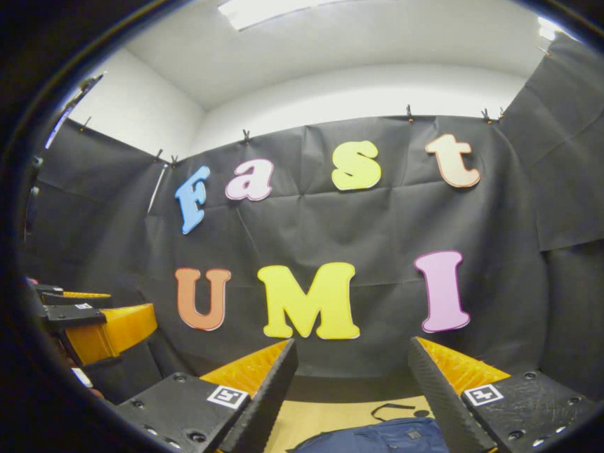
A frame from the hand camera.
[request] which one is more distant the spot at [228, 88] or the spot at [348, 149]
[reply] the spot at [228, 88]
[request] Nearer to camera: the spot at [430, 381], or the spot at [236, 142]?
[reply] the spot at [430, 381]
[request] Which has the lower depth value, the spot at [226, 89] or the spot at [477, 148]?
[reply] the spot at [477, 148]
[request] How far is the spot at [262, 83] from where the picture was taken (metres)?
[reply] 2.69 m
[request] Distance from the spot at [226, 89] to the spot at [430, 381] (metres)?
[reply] 3.83 m
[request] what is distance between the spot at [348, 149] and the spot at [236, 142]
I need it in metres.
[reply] 0.69 m
